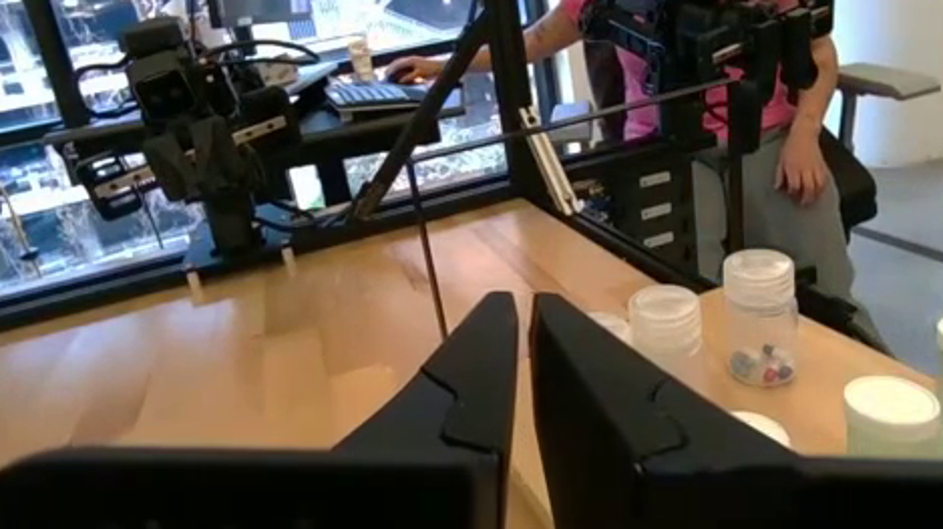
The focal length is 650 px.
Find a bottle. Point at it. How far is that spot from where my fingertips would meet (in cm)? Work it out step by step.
Where the fingertips would meet: pixel (524, 325), depth ≈ 11.0 cm
Bottle: pixel (761, 268), depth ≈ 31.4 cm
Forward = object depth - fingertip depth = 31.4 - 11.0 = 20.4 cm
Right of the fingertips ≈ 13.4 cm
Down from the fingertips ≈ 0.8 cm
Straight-line distance = √(forward² + right² + down²) = √(20.4² + 13.4² + 0.8²) = 24.4 cm
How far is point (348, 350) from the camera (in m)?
0.533
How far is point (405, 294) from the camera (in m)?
0.617
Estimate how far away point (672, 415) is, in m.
0.065
